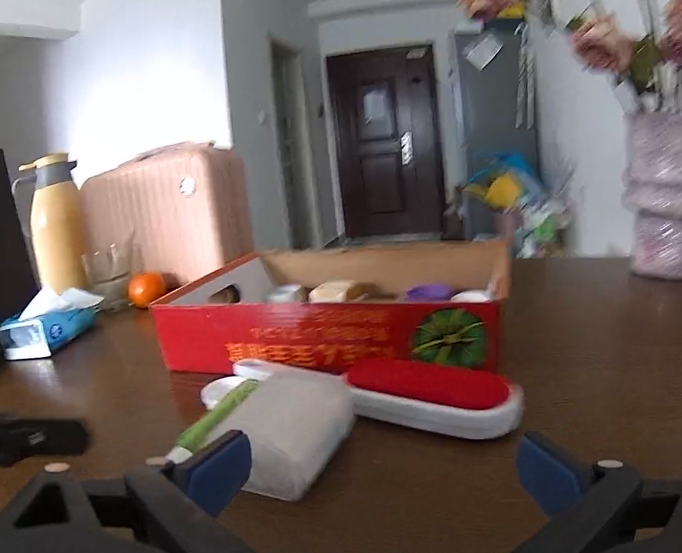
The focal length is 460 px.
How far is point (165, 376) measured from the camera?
1.430ft

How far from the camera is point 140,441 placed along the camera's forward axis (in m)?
0.321

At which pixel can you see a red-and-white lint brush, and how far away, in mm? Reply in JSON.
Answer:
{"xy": [434, 391], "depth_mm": 288}

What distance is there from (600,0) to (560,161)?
1128mm

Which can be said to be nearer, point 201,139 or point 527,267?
point 527,267

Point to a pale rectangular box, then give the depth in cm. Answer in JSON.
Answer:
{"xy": [294, 435], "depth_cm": 25.3}

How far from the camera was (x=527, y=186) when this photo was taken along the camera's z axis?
94.01 inches

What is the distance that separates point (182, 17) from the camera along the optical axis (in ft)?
8.969

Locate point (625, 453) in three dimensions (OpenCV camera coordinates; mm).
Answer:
(174, 106, 230)

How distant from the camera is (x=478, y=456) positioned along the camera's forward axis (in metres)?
0.259

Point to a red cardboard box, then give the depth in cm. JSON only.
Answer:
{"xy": [329, 336], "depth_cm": 37.1}

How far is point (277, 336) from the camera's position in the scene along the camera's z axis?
1.269 feet

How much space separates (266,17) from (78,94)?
5.389 ft

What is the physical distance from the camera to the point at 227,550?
5.8cm

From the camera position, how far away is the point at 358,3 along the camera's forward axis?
417.1 centimetres

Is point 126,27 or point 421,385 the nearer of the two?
point 421,385

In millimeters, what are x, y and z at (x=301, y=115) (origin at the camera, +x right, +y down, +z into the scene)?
(-393, -1543, 4240)

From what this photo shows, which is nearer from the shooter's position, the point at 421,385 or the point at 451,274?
the point at 421,385

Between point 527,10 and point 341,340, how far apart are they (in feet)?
10.300

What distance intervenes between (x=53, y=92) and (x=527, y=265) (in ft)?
13.175

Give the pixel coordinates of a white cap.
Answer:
[181, 453]
